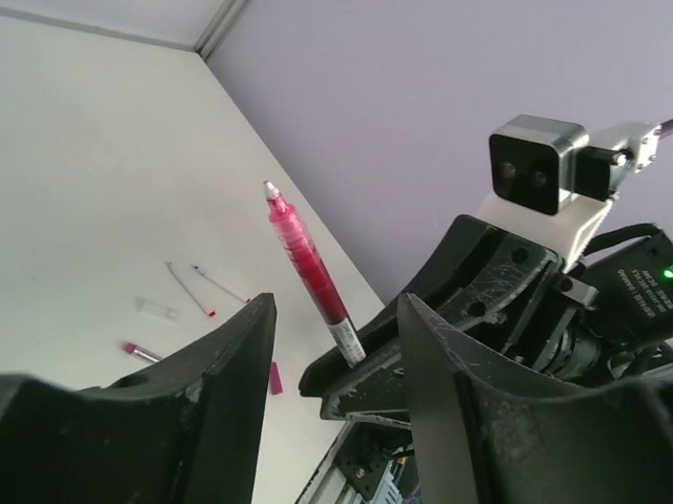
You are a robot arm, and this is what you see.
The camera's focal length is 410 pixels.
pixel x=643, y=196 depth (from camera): 67 cm
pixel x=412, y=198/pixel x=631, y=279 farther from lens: Pixel x=412, y=198
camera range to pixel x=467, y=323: 18 cm
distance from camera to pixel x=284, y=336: 57 cm
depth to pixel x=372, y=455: 56 cm
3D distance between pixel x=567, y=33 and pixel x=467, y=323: 66 cm
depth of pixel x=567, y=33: 63 cm
